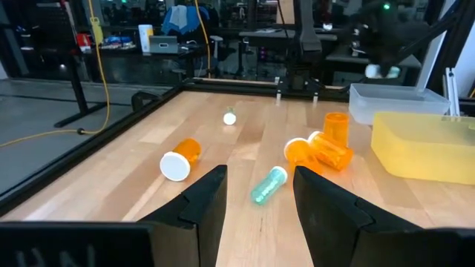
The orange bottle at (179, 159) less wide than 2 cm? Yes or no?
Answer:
No.
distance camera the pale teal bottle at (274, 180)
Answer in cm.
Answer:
About 34 cm.
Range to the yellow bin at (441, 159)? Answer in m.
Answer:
About 0.35 m.
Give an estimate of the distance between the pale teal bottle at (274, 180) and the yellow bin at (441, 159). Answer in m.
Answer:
About 0.25 m.
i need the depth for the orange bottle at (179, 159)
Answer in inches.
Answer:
About 14 in.
